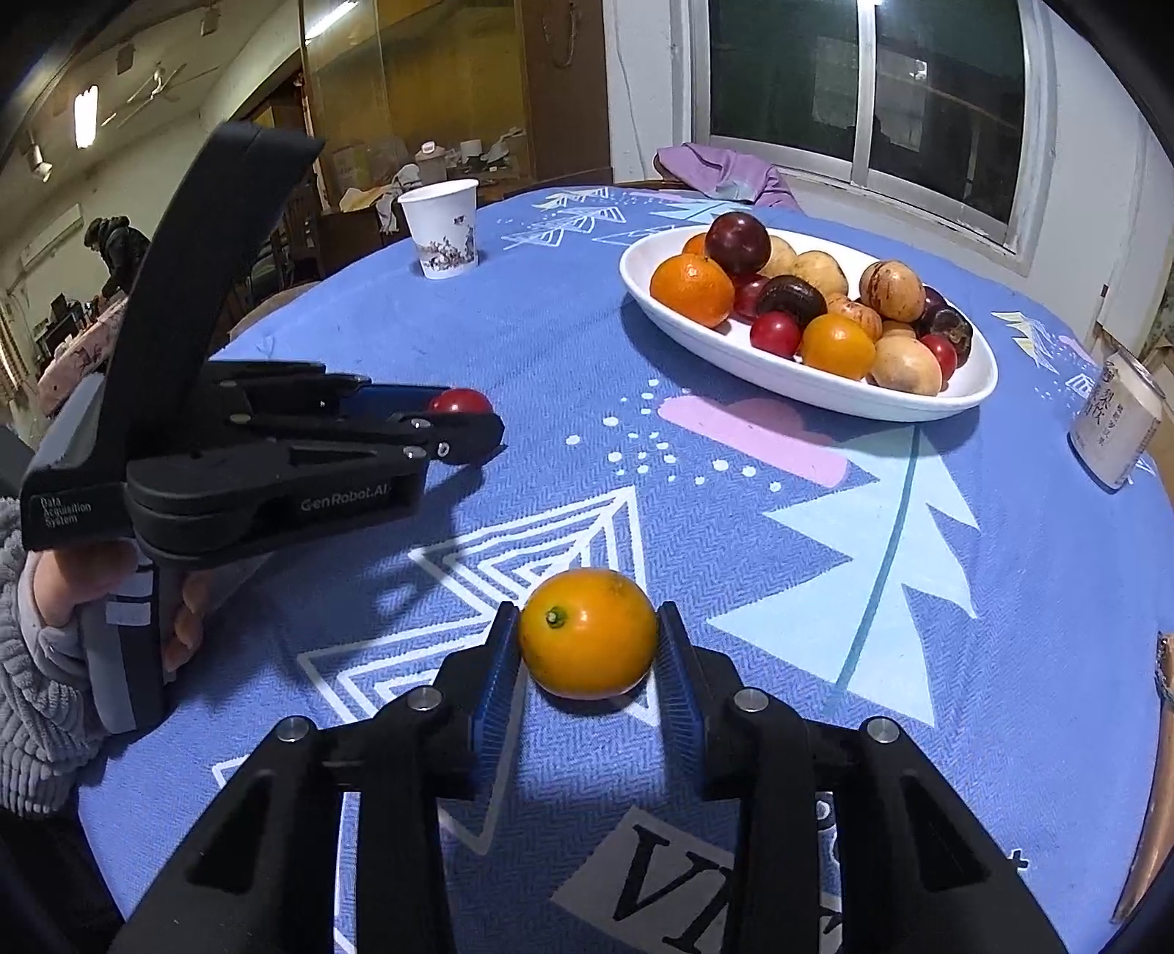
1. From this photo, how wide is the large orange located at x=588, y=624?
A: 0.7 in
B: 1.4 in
B
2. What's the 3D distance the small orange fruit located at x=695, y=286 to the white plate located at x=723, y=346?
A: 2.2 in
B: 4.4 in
A
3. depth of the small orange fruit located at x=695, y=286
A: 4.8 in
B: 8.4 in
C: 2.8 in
B
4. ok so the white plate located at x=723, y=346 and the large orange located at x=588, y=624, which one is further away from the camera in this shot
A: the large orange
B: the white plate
B
